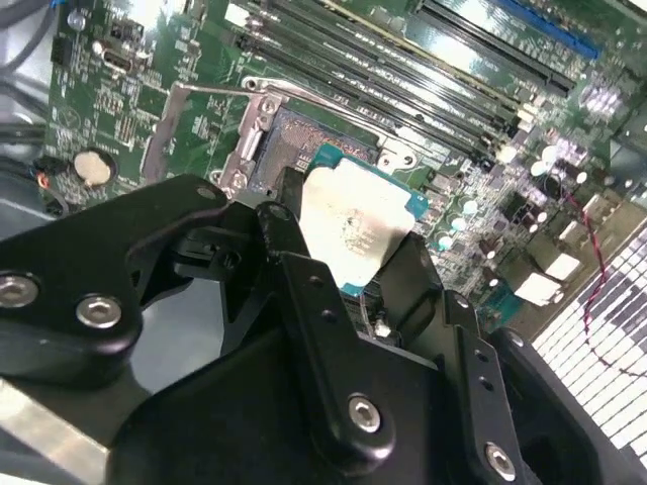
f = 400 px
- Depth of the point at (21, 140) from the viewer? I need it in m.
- 0.233 metres.
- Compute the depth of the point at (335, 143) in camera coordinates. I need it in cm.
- 21.9 centimetres.
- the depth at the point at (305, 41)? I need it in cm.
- 19.5 centimetres.
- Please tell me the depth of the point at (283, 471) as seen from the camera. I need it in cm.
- 5.6 centimetres.
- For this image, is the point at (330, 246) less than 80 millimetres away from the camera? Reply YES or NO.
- NO.
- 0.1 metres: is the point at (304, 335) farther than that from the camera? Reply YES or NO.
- NO.
